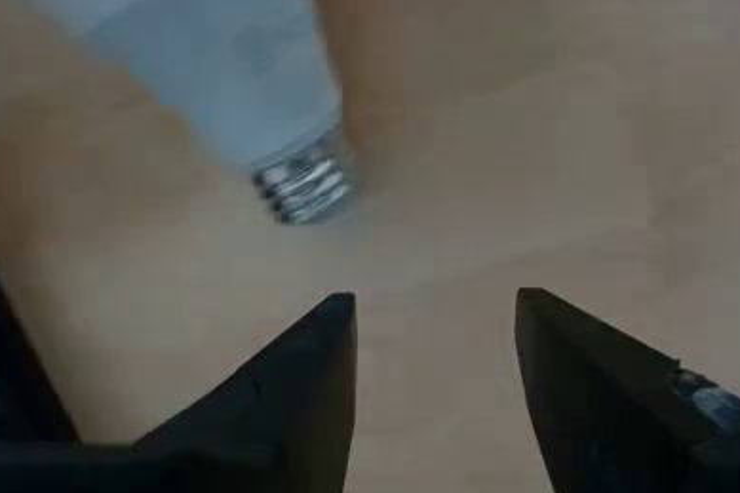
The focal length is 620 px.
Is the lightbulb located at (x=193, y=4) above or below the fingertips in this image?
above

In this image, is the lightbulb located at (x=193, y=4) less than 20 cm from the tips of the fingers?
yes

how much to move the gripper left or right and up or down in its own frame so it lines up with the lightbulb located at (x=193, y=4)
left 4.6 cm, up 5.2 cm

